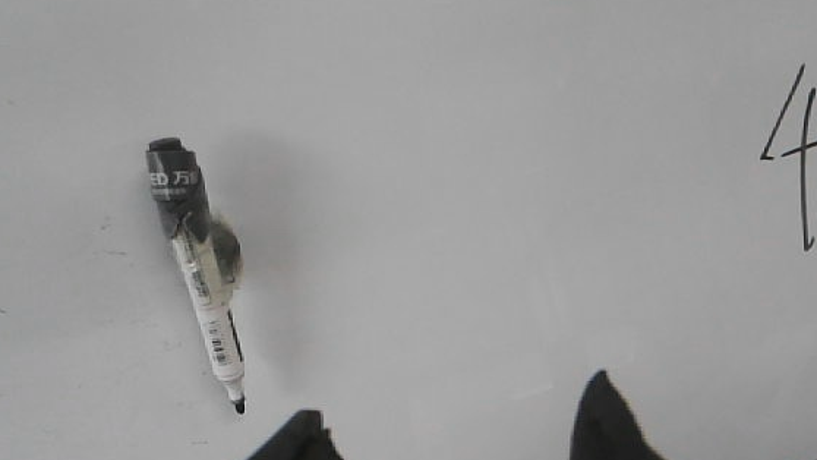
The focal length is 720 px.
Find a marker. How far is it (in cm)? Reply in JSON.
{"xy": [177, 183], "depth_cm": 29.8}
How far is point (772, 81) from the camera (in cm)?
38.5
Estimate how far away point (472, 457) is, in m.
0.42
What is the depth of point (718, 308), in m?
0.43
